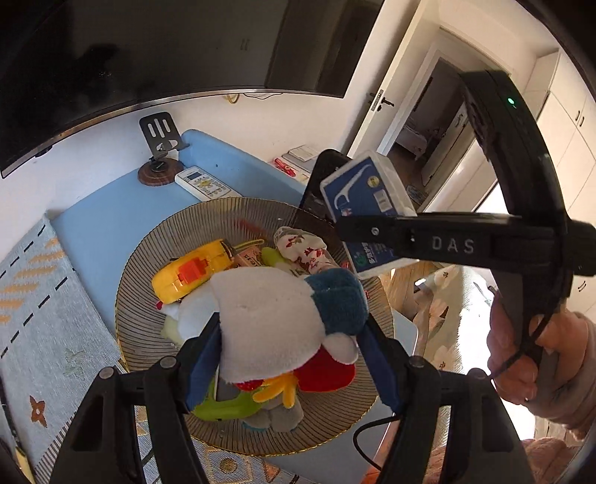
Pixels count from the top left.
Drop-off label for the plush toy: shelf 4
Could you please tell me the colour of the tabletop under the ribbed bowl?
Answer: Light blue
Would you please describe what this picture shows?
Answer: A gripper holds a plush toy over a ribbed bowl of colourful items on a table, while a hand on the right grips a second device marked DAS that holds a small box.
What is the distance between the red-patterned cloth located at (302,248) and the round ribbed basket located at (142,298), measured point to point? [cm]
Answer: Looks like 16.1 centimetres.
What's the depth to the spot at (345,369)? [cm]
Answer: It's 10.7 centimetres away.
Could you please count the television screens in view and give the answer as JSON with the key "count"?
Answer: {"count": 1}
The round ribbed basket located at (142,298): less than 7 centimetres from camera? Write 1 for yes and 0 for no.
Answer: 0
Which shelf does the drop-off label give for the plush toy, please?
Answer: Shelf 4
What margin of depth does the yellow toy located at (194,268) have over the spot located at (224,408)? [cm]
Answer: About 4.5 centimetres further away.
